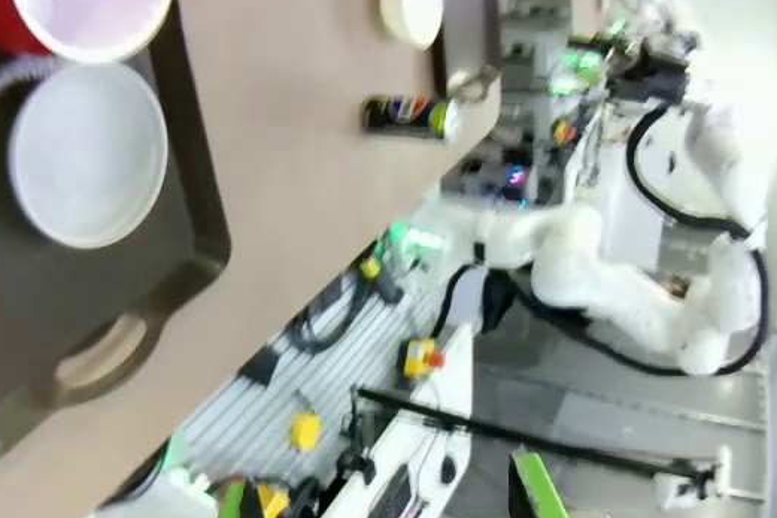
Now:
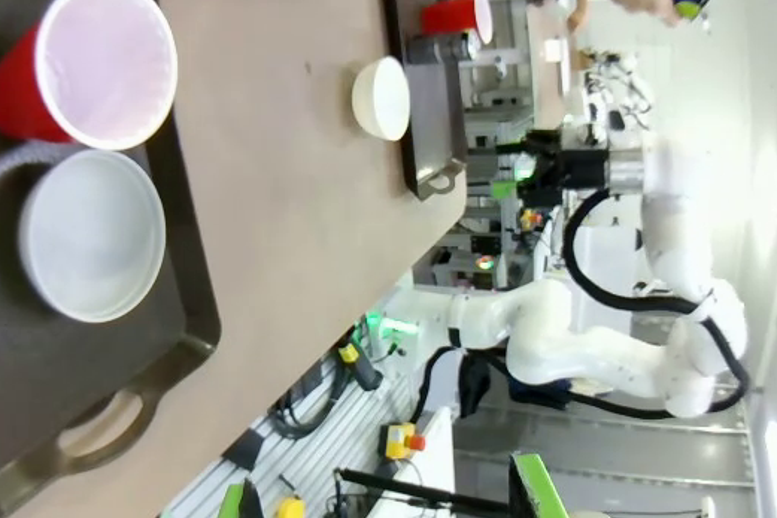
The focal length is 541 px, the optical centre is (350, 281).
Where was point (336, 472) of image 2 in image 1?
[353, 389]
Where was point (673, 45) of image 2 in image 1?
out of view
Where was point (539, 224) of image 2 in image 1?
[573, 138]
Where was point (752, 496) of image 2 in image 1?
[763, 440]
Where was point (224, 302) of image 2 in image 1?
[237, 217]
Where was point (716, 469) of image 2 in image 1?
[732, 406]
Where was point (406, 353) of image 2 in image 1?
[429, 268]
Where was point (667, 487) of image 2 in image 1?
[682, 421]
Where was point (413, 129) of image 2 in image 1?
[445, 33]
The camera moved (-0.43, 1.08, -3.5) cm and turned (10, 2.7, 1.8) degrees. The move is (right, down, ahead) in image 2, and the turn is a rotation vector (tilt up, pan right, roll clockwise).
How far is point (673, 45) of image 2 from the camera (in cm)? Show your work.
In image 1: out of view, so can't triangulate
Depth ≈ 402.4 cm
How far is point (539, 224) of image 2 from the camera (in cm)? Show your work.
In image 1: (573, 138)
Lens distortion: too large to triangulate
Depth ≈ 273.3 cm
